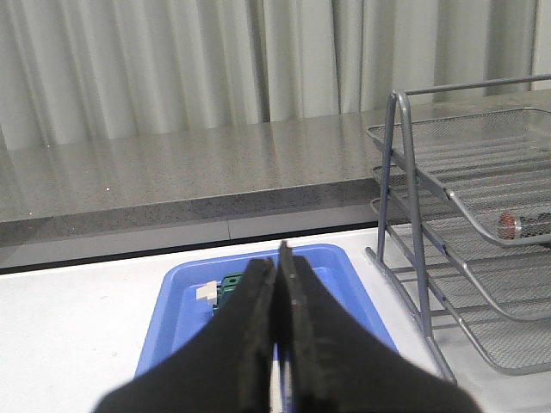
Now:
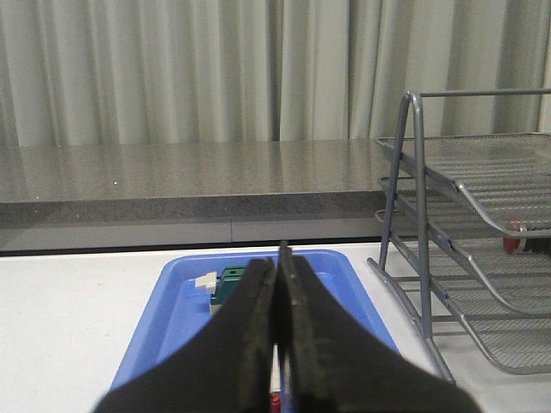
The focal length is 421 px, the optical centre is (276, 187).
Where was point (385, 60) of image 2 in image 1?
[372, 31]
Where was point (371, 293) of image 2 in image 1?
[371, 286]
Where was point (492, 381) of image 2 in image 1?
[492, 376]
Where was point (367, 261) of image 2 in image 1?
[365, 251]
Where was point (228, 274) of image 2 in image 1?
[228, 283]
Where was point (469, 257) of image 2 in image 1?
[464, 265]
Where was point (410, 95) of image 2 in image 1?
[396, 95]
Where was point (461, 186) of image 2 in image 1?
[451, 194]
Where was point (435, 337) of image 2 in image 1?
[435, 332]
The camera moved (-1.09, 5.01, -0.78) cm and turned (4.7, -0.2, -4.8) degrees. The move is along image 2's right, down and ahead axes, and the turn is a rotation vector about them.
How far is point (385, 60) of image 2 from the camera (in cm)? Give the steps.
Same point in image 1: (372, 31)
Lens distortion: small
With the camera's turn undone = (372, 31) rotated by (-4.7, 0.2, 4.8) degrees = (382, 77)
Shift in y = 77 - 60 = 17 px
Pixels from centre = 77 - 187 = -110 px
Depth = (focal length * move down - pixels from centre * move ahead) / shift = (421 * 5.01 - (-110) * (-0.78)) / 17 = (2109.21 - 85.8) / 17 = 2023.41 / 17 = 119.0 cm
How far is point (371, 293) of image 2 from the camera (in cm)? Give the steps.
Same point in image 1: (371, 286)
Lens distortion: small
With the camera's turn undone = (371, 286) rotated by (-4.7, 0.2, 4.8) degrees = (365, 331)
Shift in y = 331 - 293 = 38 px
Pixels from centre = 331 - 187 = 144 px
Depth = (focal length * move down - pixels from centre * move ahead) / shift = (421 * 5.01 - 144 * (-0.78)) / 38 = (2109.21 - (-112.32)) / 38 = 2221.53 / 38 = 58.5 cm
